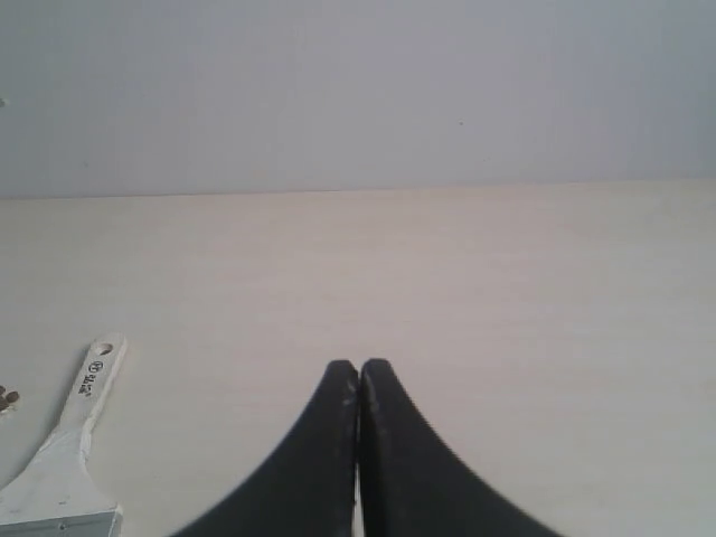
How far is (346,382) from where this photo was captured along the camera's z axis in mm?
104

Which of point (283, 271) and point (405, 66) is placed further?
point (405, 66)

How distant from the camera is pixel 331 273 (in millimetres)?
527

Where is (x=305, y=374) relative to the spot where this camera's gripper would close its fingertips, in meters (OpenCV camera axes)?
(-0.037, 0.063, 0.289)

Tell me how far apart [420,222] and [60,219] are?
414 millimetres

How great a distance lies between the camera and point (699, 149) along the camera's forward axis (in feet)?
2.145

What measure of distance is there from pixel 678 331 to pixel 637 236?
0.513 feet

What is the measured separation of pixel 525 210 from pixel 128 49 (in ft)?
1.569

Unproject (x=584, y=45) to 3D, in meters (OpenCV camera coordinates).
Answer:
(0.243, -0.215, 0.593)

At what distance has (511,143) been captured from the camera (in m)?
0.654

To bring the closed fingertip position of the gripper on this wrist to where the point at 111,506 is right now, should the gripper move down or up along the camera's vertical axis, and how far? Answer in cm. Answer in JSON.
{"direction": "down", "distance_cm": 11.8}

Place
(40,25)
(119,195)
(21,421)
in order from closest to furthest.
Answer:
1. (21,421)
2. (40,25)
3. (119,195)

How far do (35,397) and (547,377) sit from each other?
368mm

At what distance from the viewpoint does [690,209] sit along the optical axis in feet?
2.033

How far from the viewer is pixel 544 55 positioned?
1.968 ft

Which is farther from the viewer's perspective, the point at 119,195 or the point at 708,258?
the point at 119,195

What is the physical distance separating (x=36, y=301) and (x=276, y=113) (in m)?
0.316

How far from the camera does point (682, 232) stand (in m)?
0.578

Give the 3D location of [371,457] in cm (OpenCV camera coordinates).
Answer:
(0.3, 3.4, 8.9)

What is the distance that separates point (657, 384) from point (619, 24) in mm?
385

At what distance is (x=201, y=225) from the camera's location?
2.044 feet

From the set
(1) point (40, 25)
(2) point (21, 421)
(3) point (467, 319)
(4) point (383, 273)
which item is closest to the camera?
(2) point (21, 421)

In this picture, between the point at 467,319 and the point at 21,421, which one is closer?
the point at 21,421

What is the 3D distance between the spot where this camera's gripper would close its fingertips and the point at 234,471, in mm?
253

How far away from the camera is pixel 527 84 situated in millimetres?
616

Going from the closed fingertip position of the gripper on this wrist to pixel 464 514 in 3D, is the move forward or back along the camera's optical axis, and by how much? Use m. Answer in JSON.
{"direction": "back", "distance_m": 0.055}

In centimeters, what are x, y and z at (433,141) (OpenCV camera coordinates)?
(9.2, -12.5, 65.4)
